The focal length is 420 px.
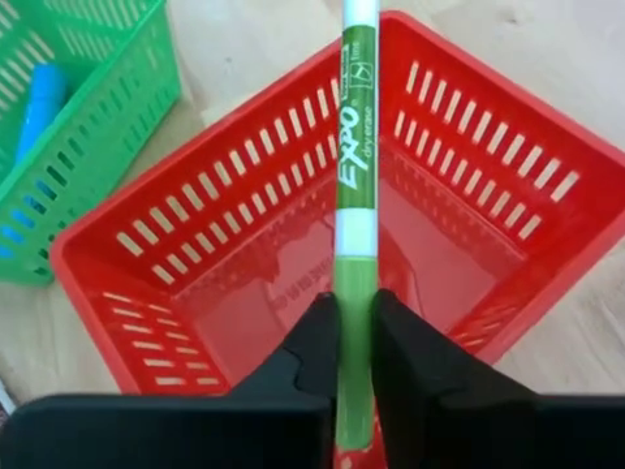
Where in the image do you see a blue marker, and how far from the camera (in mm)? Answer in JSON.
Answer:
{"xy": [37, 106], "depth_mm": 221}

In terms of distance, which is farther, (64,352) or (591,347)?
(64,352)

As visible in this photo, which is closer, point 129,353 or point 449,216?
point 129,353

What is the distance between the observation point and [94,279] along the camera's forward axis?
0.467ft

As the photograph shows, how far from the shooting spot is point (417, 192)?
18.8 centimetres

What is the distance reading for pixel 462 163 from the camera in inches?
6.89

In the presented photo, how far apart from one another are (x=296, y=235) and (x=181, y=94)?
11.3 cm

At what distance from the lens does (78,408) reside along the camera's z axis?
34mm

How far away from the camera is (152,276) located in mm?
172

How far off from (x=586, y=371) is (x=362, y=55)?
0.437 feet

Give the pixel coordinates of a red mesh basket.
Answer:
(435,248)

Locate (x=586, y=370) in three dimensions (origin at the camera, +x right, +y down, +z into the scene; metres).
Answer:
(0.097, 0.048, 0.149)

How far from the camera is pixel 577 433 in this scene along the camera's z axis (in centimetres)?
3.5

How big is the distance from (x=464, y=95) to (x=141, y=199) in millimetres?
124

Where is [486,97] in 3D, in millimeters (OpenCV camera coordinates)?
(62, -49, 150)

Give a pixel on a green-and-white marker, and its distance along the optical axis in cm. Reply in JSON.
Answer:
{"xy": [353, 155], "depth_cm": 10.7}

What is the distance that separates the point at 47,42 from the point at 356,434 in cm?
26.4

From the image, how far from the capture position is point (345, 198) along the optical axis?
10.5 cm

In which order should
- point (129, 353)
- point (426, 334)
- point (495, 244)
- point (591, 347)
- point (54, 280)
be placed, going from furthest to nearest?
point (54, 280), point (495, 244), point (591, 347), point (129, 353), point (426, 334)

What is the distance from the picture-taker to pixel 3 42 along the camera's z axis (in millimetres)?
218
